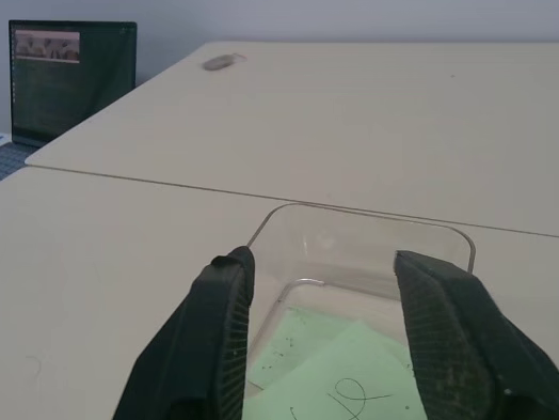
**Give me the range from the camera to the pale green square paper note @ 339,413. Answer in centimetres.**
18 centimetres

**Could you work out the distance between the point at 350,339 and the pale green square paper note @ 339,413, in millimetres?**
41 millimetres

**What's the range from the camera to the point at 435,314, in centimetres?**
7 centimetres

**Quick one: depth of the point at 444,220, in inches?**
11 inches

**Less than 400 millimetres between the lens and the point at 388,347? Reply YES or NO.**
YES

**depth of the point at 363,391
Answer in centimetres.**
18 centimetres

